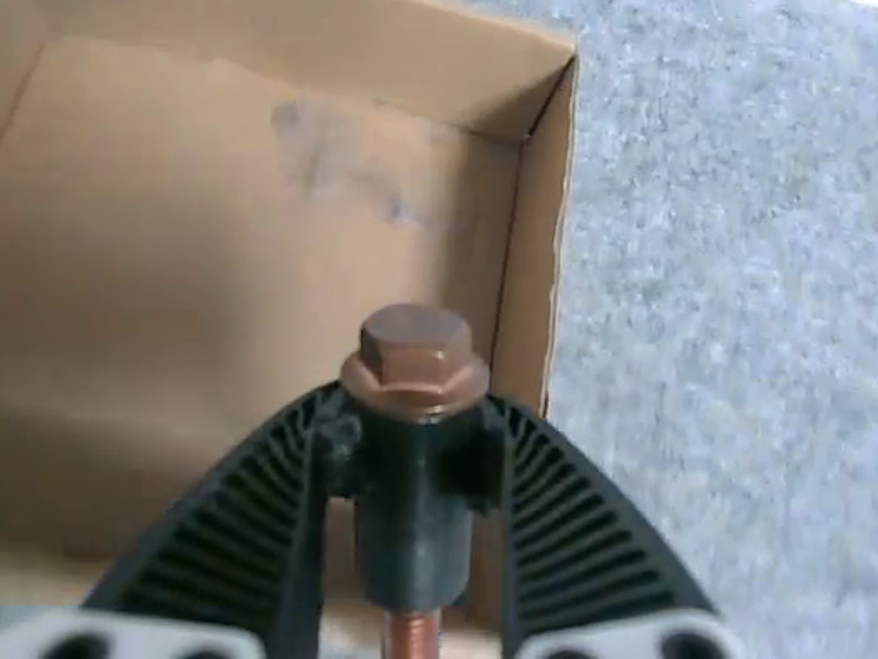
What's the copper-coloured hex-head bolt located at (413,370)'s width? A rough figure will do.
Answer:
20 mm
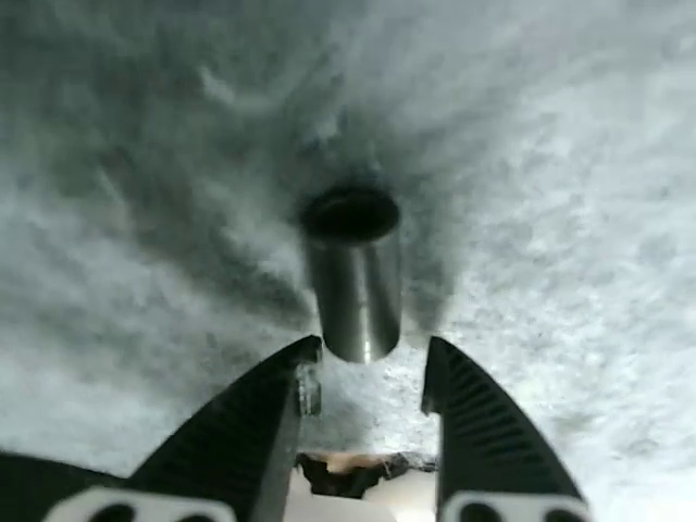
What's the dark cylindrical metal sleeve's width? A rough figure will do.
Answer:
18 mm
